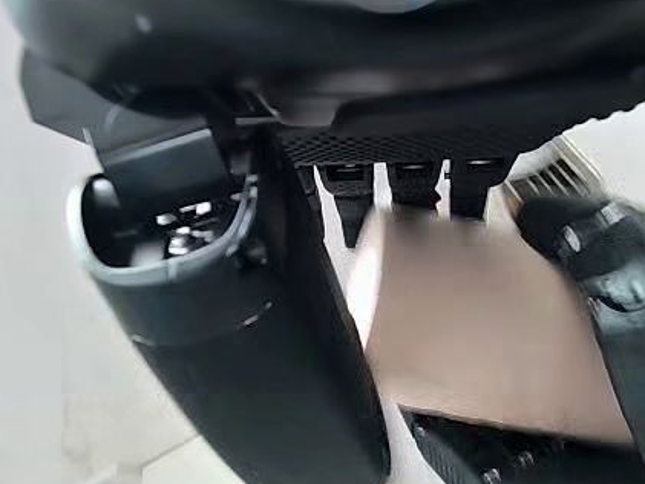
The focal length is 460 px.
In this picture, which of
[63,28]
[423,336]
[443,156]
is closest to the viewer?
[63,28]

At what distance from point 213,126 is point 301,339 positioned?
0.101 ft

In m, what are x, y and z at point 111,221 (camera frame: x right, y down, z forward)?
(-0.027, -0.002, 0.063)

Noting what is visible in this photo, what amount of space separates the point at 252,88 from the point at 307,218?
0.021m

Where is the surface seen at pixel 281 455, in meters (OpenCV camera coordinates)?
(-0.007, 0.035, 0.073)

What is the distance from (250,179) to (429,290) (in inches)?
2.74

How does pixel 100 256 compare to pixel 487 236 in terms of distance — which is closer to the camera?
pixel 100 256

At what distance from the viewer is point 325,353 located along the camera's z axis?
0.070m

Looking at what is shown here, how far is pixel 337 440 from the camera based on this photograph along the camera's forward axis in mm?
74

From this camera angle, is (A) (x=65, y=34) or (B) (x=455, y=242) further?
(B) (x=455, y=242)

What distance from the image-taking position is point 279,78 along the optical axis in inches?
2.18

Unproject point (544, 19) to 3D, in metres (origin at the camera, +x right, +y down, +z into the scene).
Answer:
(0.024, -0.024, 0.050)

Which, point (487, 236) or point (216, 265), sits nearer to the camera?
point (216, 265)

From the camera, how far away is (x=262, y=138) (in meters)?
0.064

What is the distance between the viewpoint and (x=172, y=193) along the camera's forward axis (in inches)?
2.41

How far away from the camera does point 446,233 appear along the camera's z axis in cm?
12.3

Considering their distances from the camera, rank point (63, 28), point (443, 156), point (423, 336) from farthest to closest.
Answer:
point (423, 336) > point (443, 156) > point (63, 28)

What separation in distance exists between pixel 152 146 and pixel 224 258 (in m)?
0.016

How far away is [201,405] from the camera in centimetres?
6.8

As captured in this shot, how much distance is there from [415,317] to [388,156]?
1.99 inches

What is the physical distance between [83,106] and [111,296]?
0.078 feet

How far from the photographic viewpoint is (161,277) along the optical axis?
60mm

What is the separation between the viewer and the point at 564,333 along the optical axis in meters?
0.107
